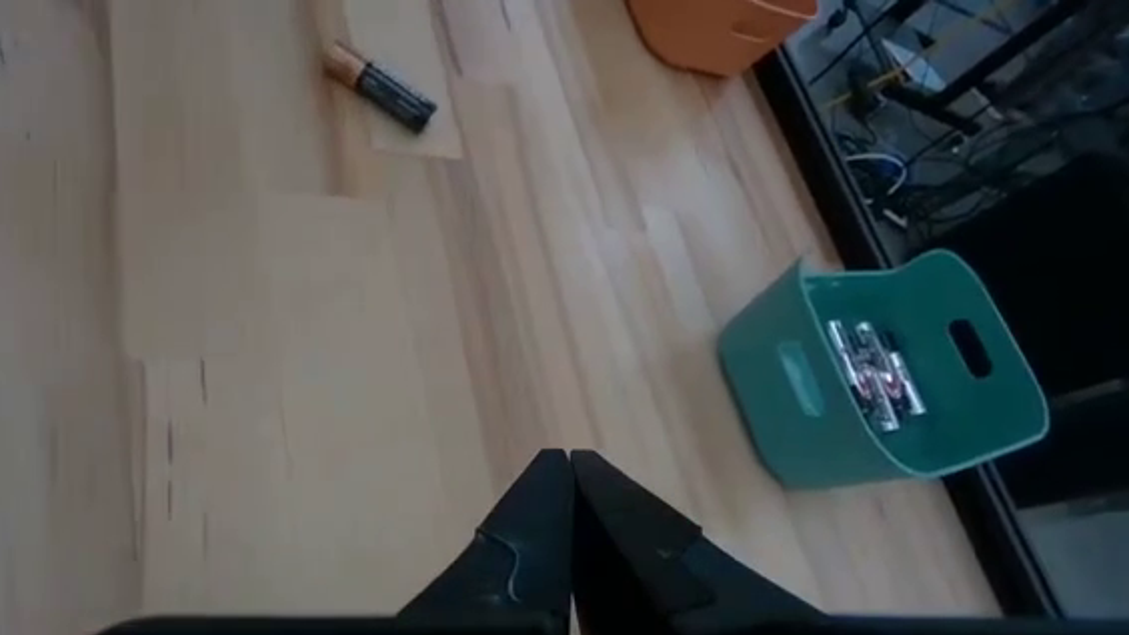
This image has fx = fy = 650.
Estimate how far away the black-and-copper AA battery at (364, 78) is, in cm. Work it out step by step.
Real size ≈ 5.0 cm
Edge pixels: (324, 51), (428, 120)
Size in pixels = √((428 - 324)² + (120 - 51)²) = 125 px
Depth = focal length × real size / size in pixels = 650 × 5.0 / 125 = 26.0 cm
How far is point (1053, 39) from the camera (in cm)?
237.2
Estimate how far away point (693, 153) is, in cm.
37.0
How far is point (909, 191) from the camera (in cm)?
235.7
